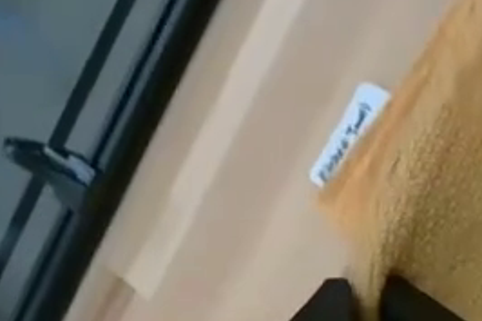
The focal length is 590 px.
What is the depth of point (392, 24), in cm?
26.3
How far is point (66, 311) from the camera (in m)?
0.333
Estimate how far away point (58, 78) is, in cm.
162.4
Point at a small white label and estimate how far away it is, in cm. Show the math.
Pixel: (343, 135)
Opposite edges: (313, 183), (378, 86)
Size in the image = sqrt((378 - 313)^2 + (183 - 86)^2) = 117 px
True size ≈ 5.1 cm
Depth = focal length * true size / size in the image = 590 * 5.1 / 117 = 25.7 cm
